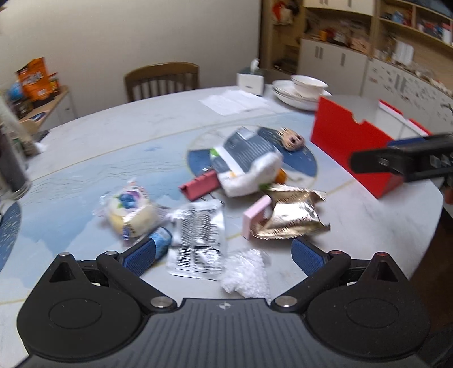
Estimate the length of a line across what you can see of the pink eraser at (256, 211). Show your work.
True size ~ 5.6 cm
Edges: (241, 233), (268, 195)
Size in pixels = sqrt((268 - 241)**2 + (233 - 195)**2) = 47 px
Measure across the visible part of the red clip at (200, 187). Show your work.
True size ~ 3.0 cm
Edges: (195, 177), (205, 195)
Size in pixels = sqrt((205 - 195)**2 + (195 - 177)**2) = 21 px
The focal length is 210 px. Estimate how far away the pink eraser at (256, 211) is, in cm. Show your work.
Distance = focal length * true size / size in pixels = 210 * 5.6 / 47 = 25.0 cm
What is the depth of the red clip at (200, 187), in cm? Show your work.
Distance = focal length * true size / size in pixels = 210 * 3.0 / 21 = 30.0 cm
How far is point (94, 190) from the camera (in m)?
0.31
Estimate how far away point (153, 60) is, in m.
1.07
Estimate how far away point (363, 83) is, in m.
1.64
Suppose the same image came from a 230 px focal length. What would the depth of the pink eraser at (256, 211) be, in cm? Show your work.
Distance = focal length * true size / size in pixels = 230 * 5.6 / 47 = 27.4 cm
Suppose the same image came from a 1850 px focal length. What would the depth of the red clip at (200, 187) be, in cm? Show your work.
Distance = focal length * true size / size in pixels = 1850 * 3.0 / 21 = 264.3 cm
